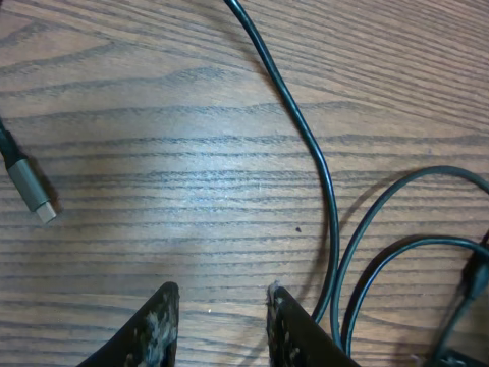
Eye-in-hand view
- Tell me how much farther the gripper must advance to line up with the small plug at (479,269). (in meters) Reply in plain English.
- Measured along the approach axis, the fingertips are short of the small plug at (479,269) by 0.095 m.
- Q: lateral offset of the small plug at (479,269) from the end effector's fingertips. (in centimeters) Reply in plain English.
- To line the gripper up with the small plug at (479,269), it needs to move 16.2 cm right.
